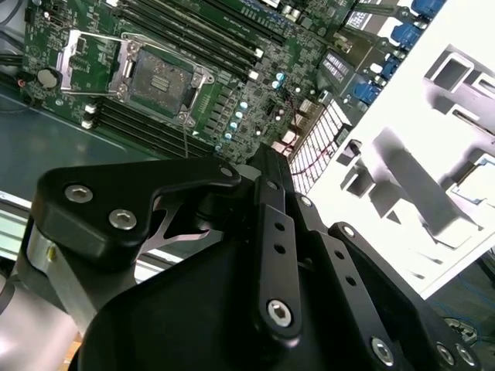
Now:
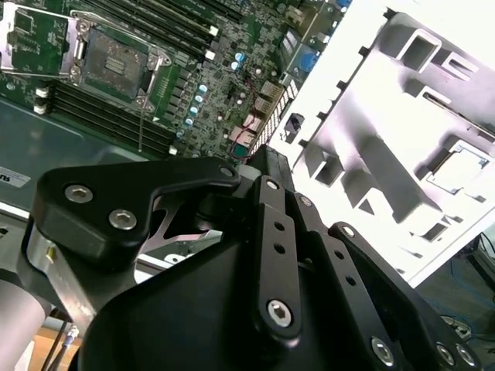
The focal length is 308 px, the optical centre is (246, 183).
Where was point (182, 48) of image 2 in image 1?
[225, 67]
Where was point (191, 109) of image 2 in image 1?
[231, 124]
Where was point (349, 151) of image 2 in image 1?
[377, 163]
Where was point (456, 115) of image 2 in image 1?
[483, 130]
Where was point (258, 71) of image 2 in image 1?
[298, 90]
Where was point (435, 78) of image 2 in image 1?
[465, 96]
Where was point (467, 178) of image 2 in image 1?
[491, 190]
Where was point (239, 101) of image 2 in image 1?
[277, 117]
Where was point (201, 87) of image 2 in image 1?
[242, 104]
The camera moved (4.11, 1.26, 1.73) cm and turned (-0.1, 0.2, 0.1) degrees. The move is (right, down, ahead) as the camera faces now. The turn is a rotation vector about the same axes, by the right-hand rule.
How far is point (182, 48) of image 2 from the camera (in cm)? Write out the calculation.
In image 1: (225, 67)
Lens distortion: small
With the camera's turn undone = (225, 67) rotated by (0.1, -0.2, -0.1) degrees = (224, 66)
Shift in x = 224 - 182 = 42 px
Pixels from centre = 224 - 246 = -22 px
Depth = (focal length · move right - pixels from centre · move ahead) / shift = (308 · 4.11 - (-22) · 1.73) / 42 = (1265.88 - (-38.06)) / 42 = 1303.94 / 42 = 31.0 cm
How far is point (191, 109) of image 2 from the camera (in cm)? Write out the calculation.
In image 1: (231, 124)
Lens distortion: small
With the camera's turn undone = (231, 124) rotated by (0.1, -0.2, -0.1) degrees = (230, 123)
Shift in x = 230 - 191 = 39 px
Pixels from centre = 230 - 246 = -16 px
Depth = (focal length · move right - pixels from centre · move ahead) / shift = (308 · 4.11 - (-16) · 1.73) / 39 = (1265.88 - (-27.68)) / 39 = 1293.56 / 39 = 33.2 cm
